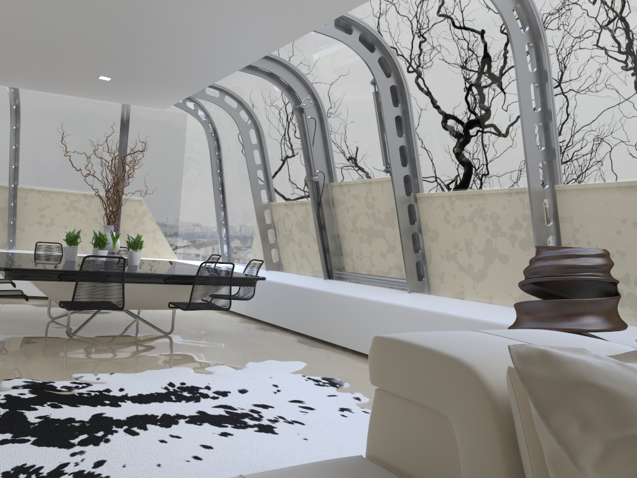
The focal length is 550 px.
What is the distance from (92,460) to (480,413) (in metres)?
2.04

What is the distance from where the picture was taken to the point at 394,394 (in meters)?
1.70

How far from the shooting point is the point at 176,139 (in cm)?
912

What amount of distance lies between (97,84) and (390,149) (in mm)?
3779

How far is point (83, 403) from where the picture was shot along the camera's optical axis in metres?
3.52

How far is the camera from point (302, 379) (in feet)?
15.0

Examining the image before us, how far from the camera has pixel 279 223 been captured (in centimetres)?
805

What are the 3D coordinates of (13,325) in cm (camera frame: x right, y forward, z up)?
(-340, 615, -96)

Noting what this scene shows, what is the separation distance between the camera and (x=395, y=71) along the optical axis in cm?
542

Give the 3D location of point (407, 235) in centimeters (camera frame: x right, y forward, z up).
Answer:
(90, 558, 3)

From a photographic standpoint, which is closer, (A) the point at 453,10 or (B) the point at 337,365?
(A) the point at 453,10

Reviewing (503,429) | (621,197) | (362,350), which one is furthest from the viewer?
(362,350)

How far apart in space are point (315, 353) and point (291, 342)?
642 millimetres

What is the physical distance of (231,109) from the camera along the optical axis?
7.80 metres

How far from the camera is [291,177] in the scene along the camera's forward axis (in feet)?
25.0

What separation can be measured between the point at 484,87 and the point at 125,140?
615cm

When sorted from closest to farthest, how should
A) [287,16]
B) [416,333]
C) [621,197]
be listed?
[416,333] → [621,197] → [287,16]

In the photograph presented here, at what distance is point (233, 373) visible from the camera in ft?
15.1

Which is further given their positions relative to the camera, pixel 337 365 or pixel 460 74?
pixel 337 365

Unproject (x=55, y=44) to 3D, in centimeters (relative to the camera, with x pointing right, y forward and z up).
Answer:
(-257, 539, 190)

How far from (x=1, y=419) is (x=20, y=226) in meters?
6.47

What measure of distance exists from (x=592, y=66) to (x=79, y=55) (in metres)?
4.78

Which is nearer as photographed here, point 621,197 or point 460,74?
point 621,197
